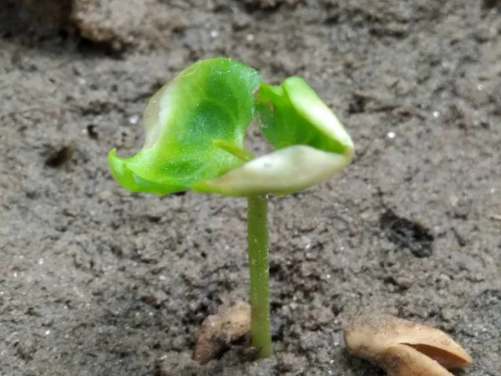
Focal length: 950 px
Give the true size of the green seedling at <221, 155> along its longest axis. (Unit: mm)
44 mm
what length is the green stem at <259, 273>
(Unit: mm)
26 mm
What is the true length of the plant debris at <222, 331>, not its size in pixels, in mm?
14 mm
I need the width of the green stem at <259, 273>. (Unit: mm)
3 mm
Is the green seedling at <221, 155>'s width bigger than 62 mm? Answer yes or no.
No
What's nearer the camera in this picture, the green seedling at <221, 155> or the plant debris at <222, 331>?
The green seedling
How far would I have to move to get from the green stem at <259, 273> to the plant debris at <222, 331> in a straight line, in mm?
20 mm
